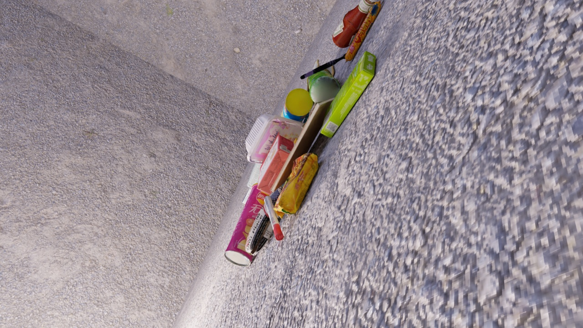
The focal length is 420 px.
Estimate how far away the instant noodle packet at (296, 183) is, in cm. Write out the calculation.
Edges: (311, 152), (283, 212)
Real size ≈ 12.9 cm
Size in pixels = √((311 − 283)² + (212 − 152)²) = 66 px
Distance = focal length × real size ÷ size in pixels = 420 × 12.9 ÷ 66 = 82.1 cm
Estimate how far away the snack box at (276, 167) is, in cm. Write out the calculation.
Edges: (286, 138), (260, 190)
Real size ≈ 14.0 cm
Size in pixels = √((286 − 260)² + (190 − 138)²) = 58 px
Distance = focal length × real size ÷ size in pixels = 420 × 14.0 ÷ 58 = 101.4 cm
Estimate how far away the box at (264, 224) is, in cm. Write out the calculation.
Edges: (280, 189), (251, 254)
Real size ≈ 15.9 cm
Size in pixels = √((280 − 251)² + (254 − 189)²) = 71 px
Distance = focal length × real size ÷ size in pixels = 420 × 15.9 ÷ 71 = 94.1 cm
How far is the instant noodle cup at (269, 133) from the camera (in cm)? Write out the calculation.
Edges: (248, 161), (302, 123)
Real size ≈ 17.4 cm
Size in pixels = √((302 − 248)² + (161 − 123)²) = 66 px
Distance = focal length × real size ÷ size in pixels = 420 × 17.4 ÷ 66 = 110.7 cm
